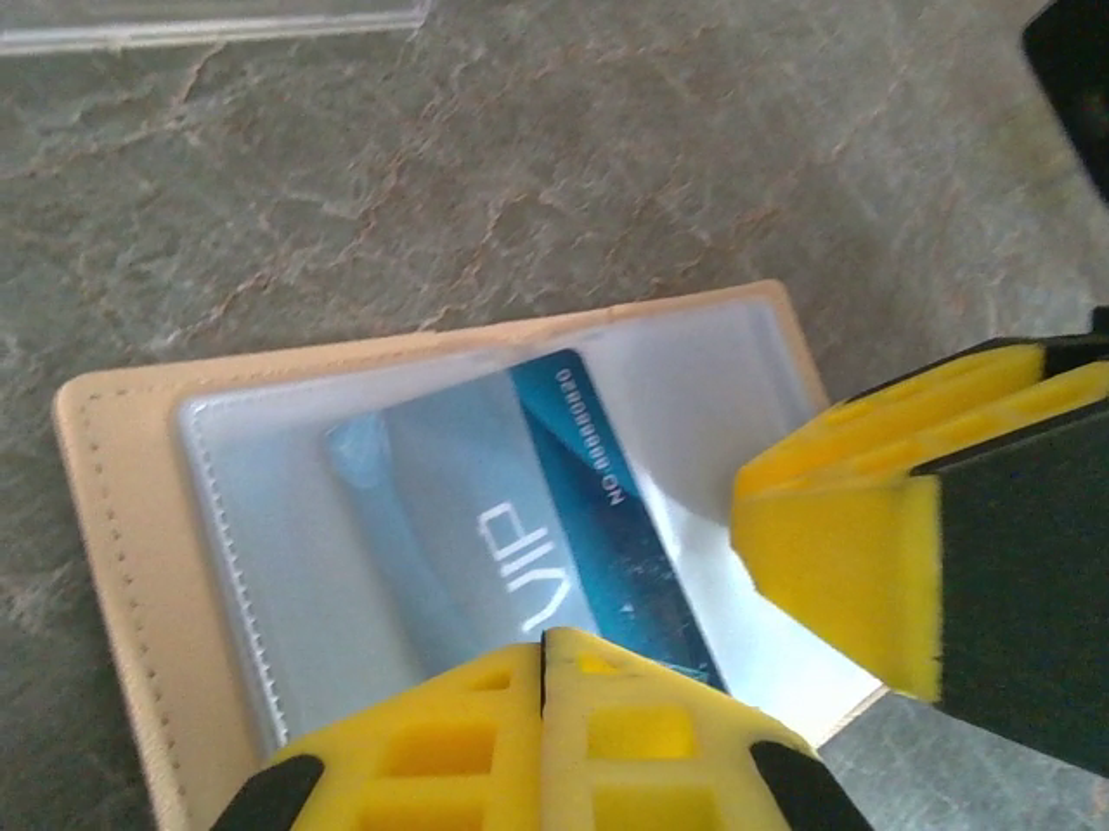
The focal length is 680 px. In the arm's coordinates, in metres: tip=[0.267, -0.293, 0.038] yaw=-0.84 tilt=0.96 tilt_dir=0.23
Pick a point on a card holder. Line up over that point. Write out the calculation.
Card holder: at (113, 520)
Going straight down, the gripper lands at: (470, 669)
Offset right in the image ≈ -0.055 m
Offset up in the image ≈ 0.020 m
Image right, in the arm's axes = (cos(yaw), sin(yaw)) = (cos(-0.84), sin(-0.84)) = (0.667, -0.745)
Image up, in the arm's axes = (-sin(yaw), cos(yaw)) = (0.745, 0.667)
Move = offset right * image right + offset up * image up = -0.055 * (0.667, -0.745) + 0.020 * (0.745, 0.667) = (-0.022, 0.054) m
New position = tip + move = (0.267, -0.293) + (-0.022, 0.054) = (0.245, -0.239) m
Distance to move = sqrt((-0.022)^2 + 0.054^2) = 0.058 m
Lined up already (within 0.02 m)? 0.058 >= 0.02, so no
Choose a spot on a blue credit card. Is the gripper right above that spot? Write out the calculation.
Blue credit card: at (520, 554)
Going straight down, the gripper lands at: (470, 669)
Offset right in the image ≈ 0.006 m
Offset up in the image ≈ 0.019 m
Image right, in the arm's axes = (cos(yaw), sin(yaw)) = (cos(-0.84), sin(-0.84)) = (0.667, -0.745)
Image up, in the arm's axes = (-sin(yaw), cos(yaw)) = (0.745, 0.667)
Move = offset right * image right + offset up * image up = 0.006 * (0.667, -0.745) + 0.019 * (0.745, 0.667) = (0.018, 0.008) m
New position = tip + move = (0.267, -0.293) + (0.018, 0.008) = (0.285, -0.285) m
Distance to move = sqrt(0.018^2 + 0.008^2) = 0.01970 m
Lined up (within 0.02 m)? 0.01970 < 0.02, so yes
